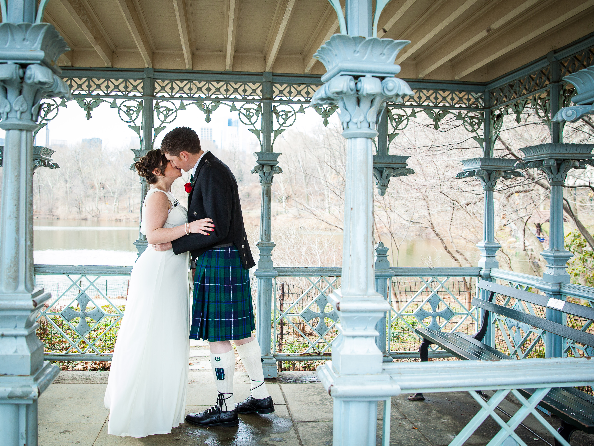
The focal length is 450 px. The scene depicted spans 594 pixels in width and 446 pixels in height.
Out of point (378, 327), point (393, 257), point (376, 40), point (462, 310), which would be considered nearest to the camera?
point (376, 40)

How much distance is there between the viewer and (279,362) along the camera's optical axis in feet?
22.1

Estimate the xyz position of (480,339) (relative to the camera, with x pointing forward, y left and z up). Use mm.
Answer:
(4231, -1732, -1095)

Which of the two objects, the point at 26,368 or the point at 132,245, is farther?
the point at 132,245

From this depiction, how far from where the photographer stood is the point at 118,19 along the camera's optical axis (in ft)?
13.9

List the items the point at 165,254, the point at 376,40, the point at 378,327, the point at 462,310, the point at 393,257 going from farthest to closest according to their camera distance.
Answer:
1. the point at 393,257
2. the point at 462,310
3. the point at 378,327
4. the point at 165,254
5. the point at 376,40

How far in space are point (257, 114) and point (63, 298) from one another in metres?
8.53

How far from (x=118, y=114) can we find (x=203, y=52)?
3.86ft

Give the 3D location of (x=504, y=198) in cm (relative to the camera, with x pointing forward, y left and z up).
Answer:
(1081, -502, 59)

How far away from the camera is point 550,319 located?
168 inches

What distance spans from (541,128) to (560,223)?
21.7ft

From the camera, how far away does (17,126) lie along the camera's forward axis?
2091 mm

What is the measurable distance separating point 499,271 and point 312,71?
3.12 metres

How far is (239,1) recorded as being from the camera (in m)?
3.89

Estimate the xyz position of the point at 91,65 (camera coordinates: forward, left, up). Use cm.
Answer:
(504, 227, 173)

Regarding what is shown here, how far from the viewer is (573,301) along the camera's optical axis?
7426mm

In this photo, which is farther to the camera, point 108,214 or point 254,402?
point 108,214

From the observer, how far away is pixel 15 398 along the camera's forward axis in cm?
202

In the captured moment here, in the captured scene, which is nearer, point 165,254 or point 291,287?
point 165,254

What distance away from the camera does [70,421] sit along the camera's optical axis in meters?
3.31

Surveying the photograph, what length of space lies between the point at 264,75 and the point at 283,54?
1.01 feet

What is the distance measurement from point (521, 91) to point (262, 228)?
3182 millimetres

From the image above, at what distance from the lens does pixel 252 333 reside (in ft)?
30.5
